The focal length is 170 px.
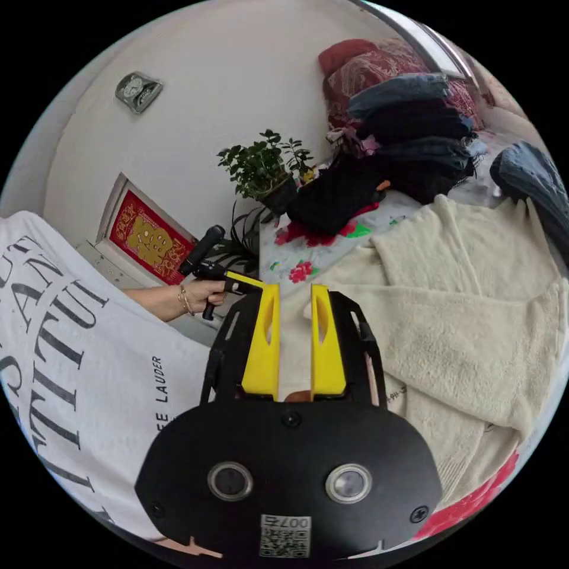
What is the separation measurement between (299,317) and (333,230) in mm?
261

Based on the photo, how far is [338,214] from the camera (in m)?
0.412

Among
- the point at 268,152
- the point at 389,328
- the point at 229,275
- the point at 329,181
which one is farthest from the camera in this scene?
the point at 268,152

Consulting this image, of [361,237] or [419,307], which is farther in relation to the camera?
[361,237]

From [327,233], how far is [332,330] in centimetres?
41.4

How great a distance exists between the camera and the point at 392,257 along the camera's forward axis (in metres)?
0.275

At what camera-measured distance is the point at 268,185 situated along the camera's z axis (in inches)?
25.14

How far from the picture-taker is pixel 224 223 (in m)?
1.161

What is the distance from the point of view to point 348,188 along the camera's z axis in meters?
0.403

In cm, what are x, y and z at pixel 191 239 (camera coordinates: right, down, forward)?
(-79.8, -43.5, 128.9)

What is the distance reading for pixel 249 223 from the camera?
1.112 m

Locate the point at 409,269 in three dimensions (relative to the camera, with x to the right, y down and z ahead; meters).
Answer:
(0.230, -0.037, 0.249)

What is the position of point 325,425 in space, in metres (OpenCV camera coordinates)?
(0.013, 0.043, 0.041)

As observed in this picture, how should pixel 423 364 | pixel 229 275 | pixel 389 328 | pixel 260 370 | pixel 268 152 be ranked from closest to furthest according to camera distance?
1. pixel 260 370
2. pixel 423 364
3. pixel 389 328
4. pixel 229 275
5. pixel 268 152

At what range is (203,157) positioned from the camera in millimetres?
840

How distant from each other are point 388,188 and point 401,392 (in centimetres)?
56.4

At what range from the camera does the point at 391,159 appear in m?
0.352

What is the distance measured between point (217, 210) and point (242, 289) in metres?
1.046

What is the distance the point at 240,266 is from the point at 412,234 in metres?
1.214

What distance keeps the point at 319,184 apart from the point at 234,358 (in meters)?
0.555

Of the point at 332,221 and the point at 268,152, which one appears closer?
the point at 332,221

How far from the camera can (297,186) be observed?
2.363ft

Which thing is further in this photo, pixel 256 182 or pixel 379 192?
pixel 256 182
